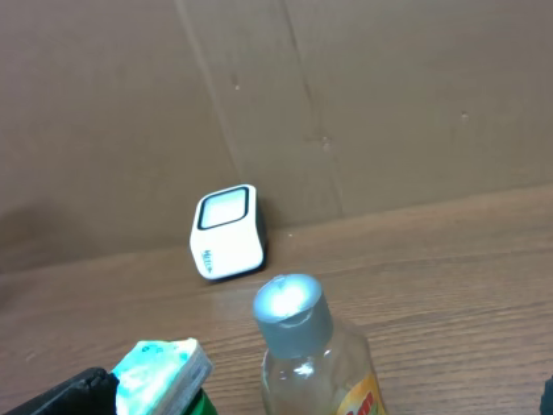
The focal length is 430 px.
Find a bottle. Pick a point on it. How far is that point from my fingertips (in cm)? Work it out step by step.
Where the fingertips would meet: pixel (337, 392), depth ~ 9.5 cm
Bottle: pixel (323, 401), depth ~ 18.6 cm
Forward = object depth - fingertip depth = 18.6 - 9.5 = 9.1 cm
Right of the fingertips ~ -0.7 cm
Down from the fingertips ~ 3.7 cm
Straight-line distance = sqrt(forward**2 + right**2 + down**2) = sqrt(9.1**2 + (-0.7)**2 + 3.7**2) = 9.8 cm
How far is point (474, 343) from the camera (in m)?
0.353
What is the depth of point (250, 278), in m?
0.557
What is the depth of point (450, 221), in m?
0.551
